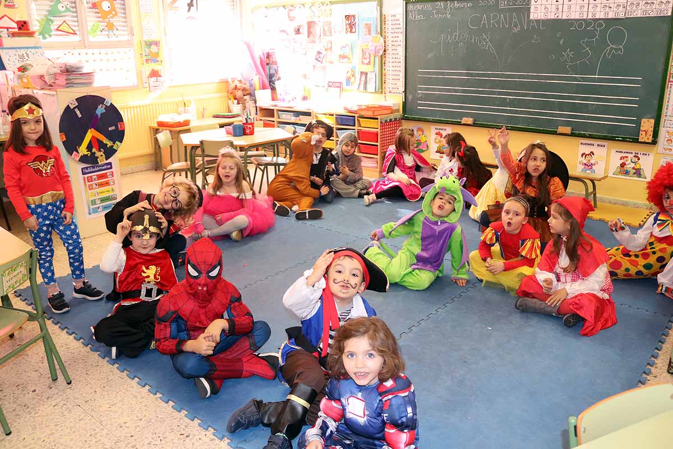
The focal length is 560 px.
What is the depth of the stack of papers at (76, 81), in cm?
493.0
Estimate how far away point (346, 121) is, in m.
7.434
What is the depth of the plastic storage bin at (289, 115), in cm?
816.8
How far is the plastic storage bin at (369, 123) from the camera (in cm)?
718.8
